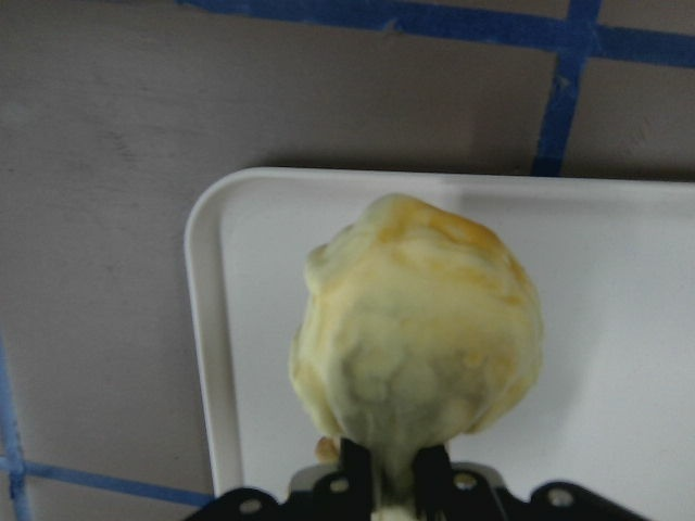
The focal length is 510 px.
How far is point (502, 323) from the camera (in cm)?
13.5
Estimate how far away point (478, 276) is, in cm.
13.7
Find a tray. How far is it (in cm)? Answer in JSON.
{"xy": [608, 358], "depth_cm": 20.7}
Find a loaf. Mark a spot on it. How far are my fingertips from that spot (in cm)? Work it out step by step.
Where the fingertips would meet: at (386, 442), depth ≈ 16.0 cm
Loaf: at (418, 338), depth ≈ 13.3 cm
Forward = object depth - fingertip depth = 13.3 - 16.0 = -2.7 cm
Right of the fingertips ≈ 0.6 cm
Down from the fingertips ≈ -3.7 cm
Straight-line distance = √(forward² + right² + down²) = √((-2.7)² + 0.6² + (-3.7)²) = 4.6 cm
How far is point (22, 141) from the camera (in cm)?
20.5
